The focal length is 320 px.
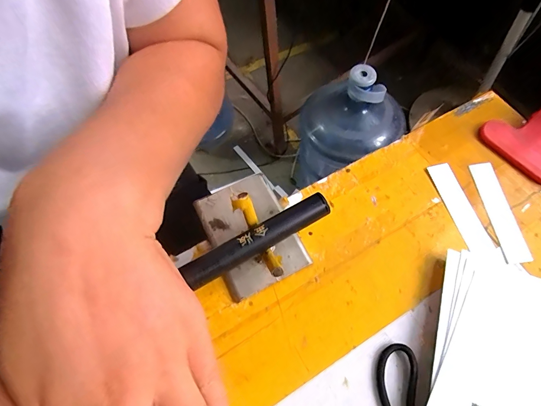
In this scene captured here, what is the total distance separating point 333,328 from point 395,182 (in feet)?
0.404

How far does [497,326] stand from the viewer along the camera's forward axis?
191mm

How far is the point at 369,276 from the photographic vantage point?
0.719 ft

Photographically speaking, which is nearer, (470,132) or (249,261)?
(249,261)

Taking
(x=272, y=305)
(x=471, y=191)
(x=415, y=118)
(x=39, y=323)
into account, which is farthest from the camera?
(x=415, y=118)

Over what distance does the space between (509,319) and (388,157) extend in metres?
0.143

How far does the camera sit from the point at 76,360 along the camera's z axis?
0.137 meters

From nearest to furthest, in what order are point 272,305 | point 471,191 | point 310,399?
point 310,399 → point 272,305 → point 471,191

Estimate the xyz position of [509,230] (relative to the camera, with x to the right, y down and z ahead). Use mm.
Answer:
(181, 21, 227)

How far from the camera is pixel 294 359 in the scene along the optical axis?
20.1cm

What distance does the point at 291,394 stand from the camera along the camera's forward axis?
193mm

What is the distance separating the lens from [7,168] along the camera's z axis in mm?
272

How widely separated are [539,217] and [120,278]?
284mm

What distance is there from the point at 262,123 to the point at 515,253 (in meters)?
1.045

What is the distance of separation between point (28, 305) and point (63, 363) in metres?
0.027

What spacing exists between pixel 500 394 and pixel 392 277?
0.088m

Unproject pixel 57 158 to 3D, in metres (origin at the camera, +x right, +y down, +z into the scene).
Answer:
(-0.092, -0.019, 0.152)

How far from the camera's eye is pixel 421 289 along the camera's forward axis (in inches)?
8.35

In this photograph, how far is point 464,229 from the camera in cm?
23.0

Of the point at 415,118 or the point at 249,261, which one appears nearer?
the point at 249,261

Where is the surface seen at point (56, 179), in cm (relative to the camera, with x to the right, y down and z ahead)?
(-8.9, -1.0, 14.7)

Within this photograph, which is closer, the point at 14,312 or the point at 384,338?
the point at 14,312

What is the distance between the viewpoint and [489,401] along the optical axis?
17.4cm
